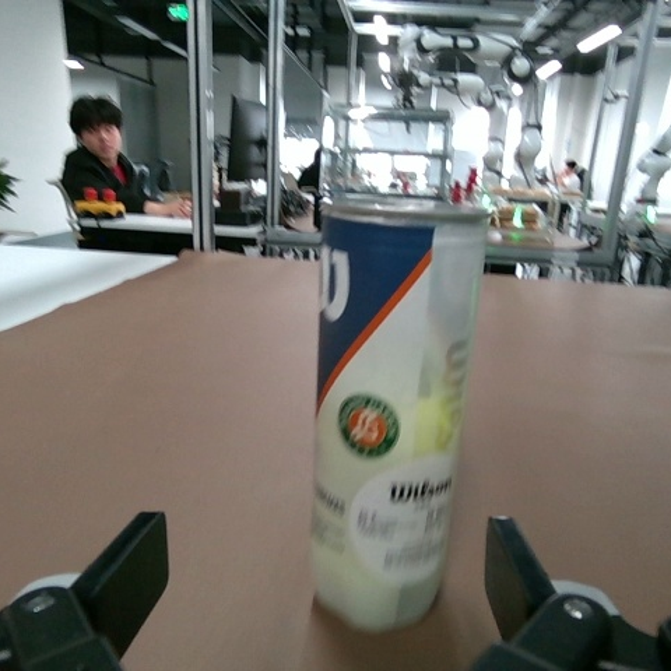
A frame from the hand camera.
Input: The can at pixel <401, 259> less wide than 5 cm? Return a boolean.
Output: false
Input: What's the distance to the can at pixel <401, 259> from the camera position, in cm? No need to be exact.
Output: roughly 21 cm
